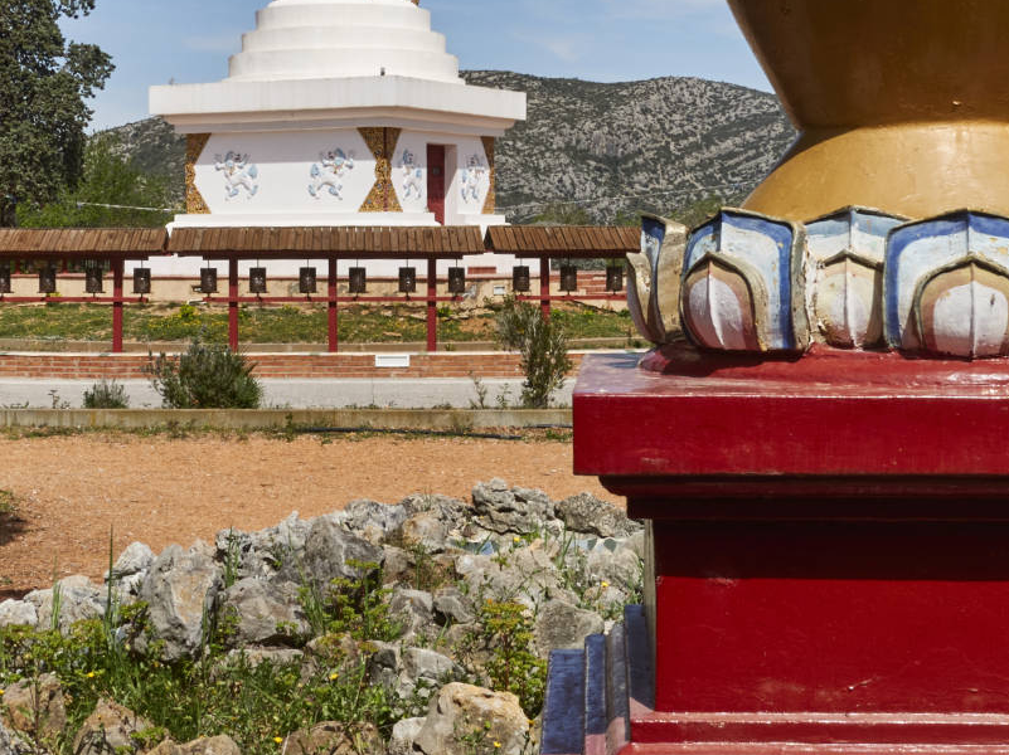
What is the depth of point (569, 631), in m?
5.934
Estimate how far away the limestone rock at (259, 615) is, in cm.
605.3
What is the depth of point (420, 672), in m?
5.477
